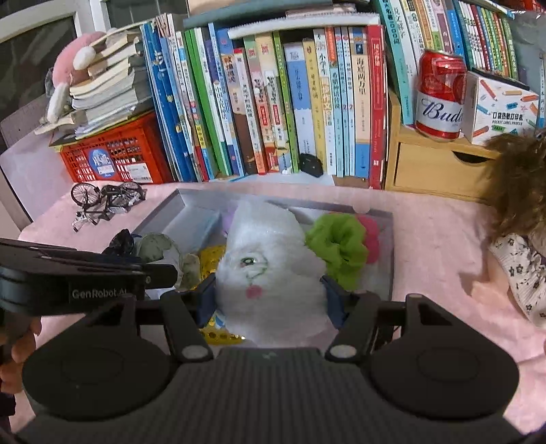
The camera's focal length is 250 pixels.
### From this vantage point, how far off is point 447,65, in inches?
Approximately 7.9 inches.

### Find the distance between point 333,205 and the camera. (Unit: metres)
Depth: 0.285 metres.

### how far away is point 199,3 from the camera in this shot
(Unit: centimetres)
27.1 centimetres.

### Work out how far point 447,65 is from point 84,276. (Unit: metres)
I get 0.370 metres.

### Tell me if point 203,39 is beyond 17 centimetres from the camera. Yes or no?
yes

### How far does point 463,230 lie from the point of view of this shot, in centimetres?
It's 25.5 centimetres away.

